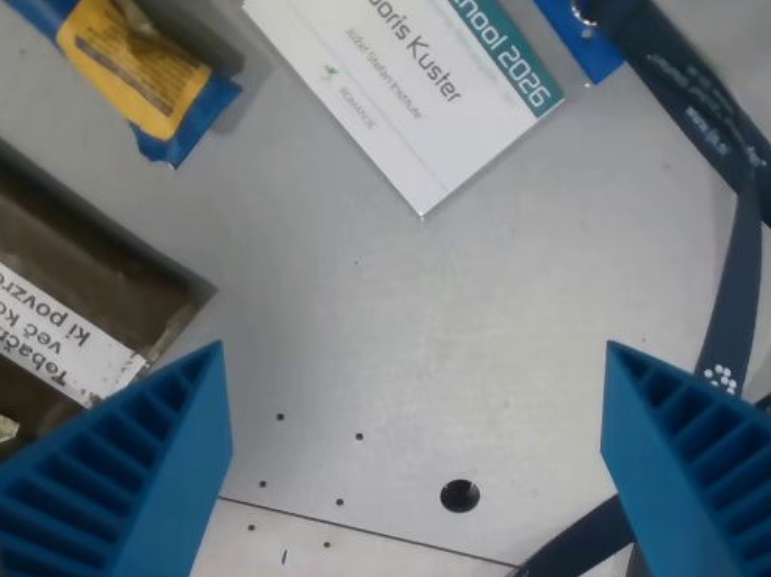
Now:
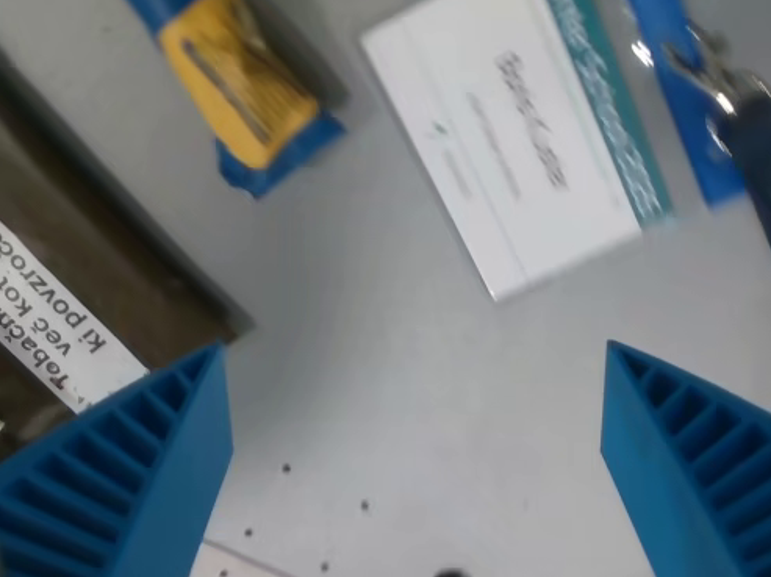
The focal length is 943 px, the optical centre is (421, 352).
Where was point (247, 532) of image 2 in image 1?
[262, 484]
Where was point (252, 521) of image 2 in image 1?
[263, 473]
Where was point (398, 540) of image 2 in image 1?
[398, 463]
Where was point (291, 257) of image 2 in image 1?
[232, 219]
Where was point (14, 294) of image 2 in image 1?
[2, 307]
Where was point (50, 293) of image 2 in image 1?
[31, 299]
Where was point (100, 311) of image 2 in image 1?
[78, 306]
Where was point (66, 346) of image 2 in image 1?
[57, 344]
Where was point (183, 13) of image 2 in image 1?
[71, 15]
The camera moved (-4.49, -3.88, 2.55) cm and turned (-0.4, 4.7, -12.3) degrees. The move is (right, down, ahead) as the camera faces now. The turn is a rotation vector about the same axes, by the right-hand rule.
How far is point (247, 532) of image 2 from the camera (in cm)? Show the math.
In image 1: (262, 484)
Lens distortion: small
Corrected for the turn = (262, 484) rotated by (0.4, -4.7, 12.3) degrees = (157, 434)
Disparity in y = 434 - 532 = -98 px
Pixels from centre = 434 - 352 = 82 px
Depth = (focal length * move down - pixels from centre * move ahead) / disparity = (943 * (-3.88) - 82 * 2.55) / (-98) = (-3658.84 - 209.1) / (-98) = -3867.94 / (-98) = 39.5 cm
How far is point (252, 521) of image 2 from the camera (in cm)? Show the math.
In image 1: (263, 473)
Lens distortion: small
Corrected for the turn = (263, 473) rotated by (0.4, -4.7, 12.3) degrees = (161, 423)
Disparity in y = 423 - 521 = -98 px
Pixels from centre = 423 - 352 = 71 px
Depth = (focal length * move down - pixels from centre * move ahead) / disparity = (943 * (-3.88) - 71 * 2.55) / (-98) = (-3658.84 - 181.05) / (-98) = -3839.89 / (-98) = 39.2 cm
